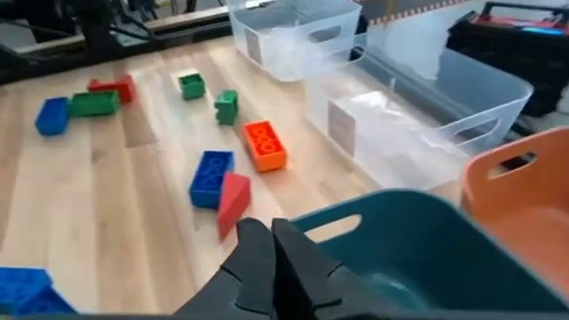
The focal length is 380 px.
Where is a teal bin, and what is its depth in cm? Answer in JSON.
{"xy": [415, 250], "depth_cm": 27.0}
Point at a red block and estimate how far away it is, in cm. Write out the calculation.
Position in the image: (235, 189)
Endpoints: (230, 231), (239, 175)
Apparent span = √((239 - 230)² + (231 - 175)²) = 57 px
Physical span ≈ 5.3 cm
Distance = focal length · physical span / apparent span = 380 · 5.3 / 57 = 35.3 cm
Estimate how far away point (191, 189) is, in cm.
36.3
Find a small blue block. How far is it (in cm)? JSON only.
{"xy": [51, 122], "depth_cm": 49.1}
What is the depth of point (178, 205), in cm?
37.9
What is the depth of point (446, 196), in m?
0.353
